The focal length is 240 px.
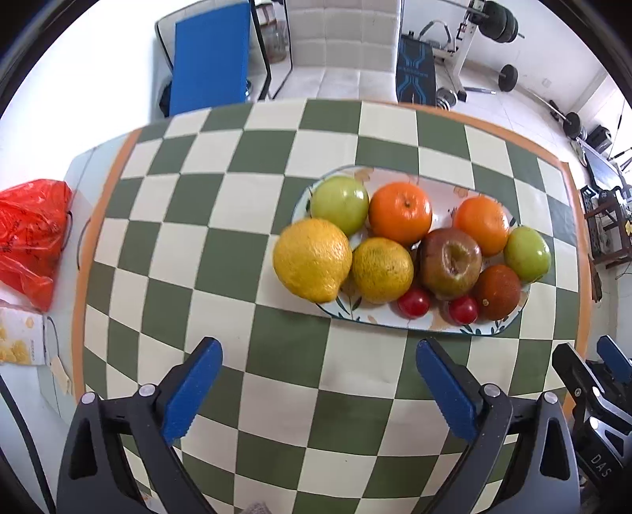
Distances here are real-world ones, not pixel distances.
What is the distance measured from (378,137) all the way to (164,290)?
33.3cm

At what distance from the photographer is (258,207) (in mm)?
267

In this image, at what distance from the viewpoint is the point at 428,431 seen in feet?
0.675

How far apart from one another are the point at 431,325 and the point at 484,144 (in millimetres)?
287

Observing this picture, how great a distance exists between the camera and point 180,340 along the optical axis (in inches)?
9.63

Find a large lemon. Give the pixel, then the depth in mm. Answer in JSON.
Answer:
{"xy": [312, 259], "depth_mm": 166}

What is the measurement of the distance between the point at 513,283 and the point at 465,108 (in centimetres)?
164.1

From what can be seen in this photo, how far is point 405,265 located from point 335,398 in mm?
150

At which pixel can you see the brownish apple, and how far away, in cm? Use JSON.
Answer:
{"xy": [450, 262], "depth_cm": 17.7}

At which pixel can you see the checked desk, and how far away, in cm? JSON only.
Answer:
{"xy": [237, 253], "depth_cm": 25.8}

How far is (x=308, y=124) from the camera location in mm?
285

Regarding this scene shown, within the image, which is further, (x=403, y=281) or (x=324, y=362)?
(x=324, y=362)

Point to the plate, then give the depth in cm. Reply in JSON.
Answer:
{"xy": [446, 322], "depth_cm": 20.8}

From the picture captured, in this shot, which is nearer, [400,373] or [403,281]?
[403,281]

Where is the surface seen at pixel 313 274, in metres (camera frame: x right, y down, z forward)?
(-0.003, 0.004, 0.167)

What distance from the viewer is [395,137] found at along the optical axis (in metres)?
0.273

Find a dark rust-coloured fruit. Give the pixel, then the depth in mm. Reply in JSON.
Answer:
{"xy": [498, 291], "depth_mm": 176}

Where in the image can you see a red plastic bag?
[30,237]

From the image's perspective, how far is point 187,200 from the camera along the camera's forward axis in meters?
0.278

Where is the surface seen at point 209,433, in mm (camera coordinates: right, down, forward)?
(-130, 199, 221)

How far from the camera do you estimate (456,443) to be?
0.648 feet

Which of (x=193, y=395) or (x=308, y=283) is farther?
(x=308, y=283)

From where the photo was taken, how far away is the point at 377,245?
0.191 meters
